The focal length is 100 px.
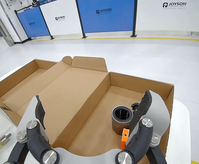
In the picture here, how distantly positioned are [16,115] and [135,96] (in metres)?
0.400

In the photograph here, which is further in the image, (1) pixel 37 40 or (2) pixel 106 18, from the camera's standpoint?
(1) pixel 37 40

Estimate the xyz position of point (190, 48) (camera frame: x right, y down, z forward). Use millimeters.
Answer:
(1568, -570, 1855)

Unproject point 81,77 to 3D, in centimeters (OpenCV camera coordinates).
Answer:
(-7.9, -1.1, 40.9)

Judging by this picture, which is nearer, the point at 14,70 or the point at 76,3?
the point at 14,70

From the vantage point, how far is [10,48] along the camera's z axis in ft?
12.367

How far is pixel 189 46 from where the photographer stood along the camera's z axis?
1930 mm

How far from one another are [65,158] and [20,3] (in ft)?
18.745

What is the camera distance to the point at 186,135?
0.903 feet

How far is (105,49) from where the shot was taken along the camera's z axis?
225.2 cm

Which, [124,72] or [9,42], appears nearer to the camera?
[124,72]

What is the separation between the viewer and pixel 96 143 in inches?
10.54

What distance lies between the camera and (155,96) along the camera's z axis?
0.097 meters

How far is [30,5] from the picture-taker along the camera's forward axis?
323.5cm

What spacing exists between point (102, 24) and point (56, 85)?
9.153 feet

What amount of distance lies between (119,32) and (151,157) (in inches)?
119.65

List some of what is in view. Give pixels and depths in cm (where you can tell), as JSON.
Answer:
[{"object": "black bearing sleeve", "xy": [122, 117]}, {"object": "metal stud", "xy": [1, 142], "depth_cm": 27.7}, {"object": "black knob", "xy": [133, 106]}, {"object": "cardboard box", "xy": [80, 99], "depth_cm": 31.8}]

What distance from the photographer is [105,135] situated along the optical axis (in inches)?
11.14
